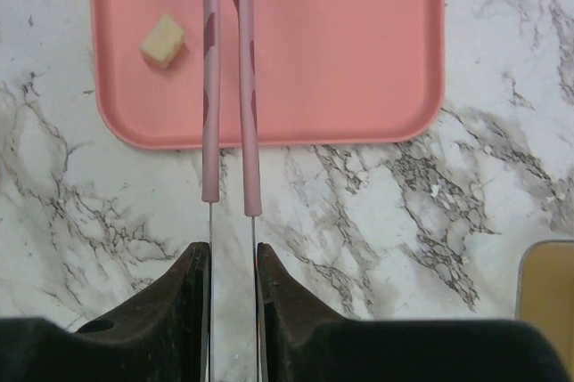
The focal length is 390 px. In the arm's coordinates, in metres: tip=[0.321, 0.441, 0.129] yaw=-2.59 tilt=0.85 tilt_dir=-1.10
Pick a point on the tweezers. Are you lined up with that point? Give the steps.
Tweezers: at (212, 65)
Going straight down, the gripper lands at: (226, 225)
Error right in the picture ≈ -0.007 m
Error up in the picture ≈ 0.067 m
Picture right, in the arm's axes = (cos(yaw), sin(yaw)) = (cos(-2.59), sin(-2.59)) = (-0.852, -0.524)
Picture up, in the arm's axes = (-sin(yaw), cos(yaw)) = (0.524, -0.852)
Move = error right * picture right + error up * picture up = -0.007 * (-0.852, -0.524) + 0.067 * (0.524, -0.852) = (0.041, -0.053) m
New position = tip + move = (0.321, 0.441) + (0.041, -0.053) = (0.362, 0.388) m
Length of the move = sqrt(0.041^2 + (-0.053)^2) = 0.067 m
Lined up (within 0.02 m)? 0.067 >= 0.02, so no
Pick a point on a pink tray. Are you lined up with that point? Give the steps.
Pink tray: at (351, 38)
Going straight down, the gripper lands at: (226, 225)
Error right in the picture ≈ 0.084 m
Error up in the picture ≈ 0.122 m
Picture right, in the arm's axes = (cos(yaw), sin(yaw)) = (cos(-2.59), sin(-2.59)) = (-0.852, -0.524)
Picture up, in the arm's axes = (-sin(yaw), cos(yaw)) = (0.524, -0.852)
Move = error right * picture right + error up * picture up = 0.084 * (-0.852, -0.524) + 0.122 * (0.524, -0.852) = (-0.008, -0.148) m
New position = tip + move = (0.321, 0.441) + (-0.008, -0.148) = (0.313, 0.293) m
Length of the move = sqrt((-0.008)^2 + (-0.148)^2) = 0.148 m
Lined up (within 0.02 m)? 0.148 >= 0.02, so no
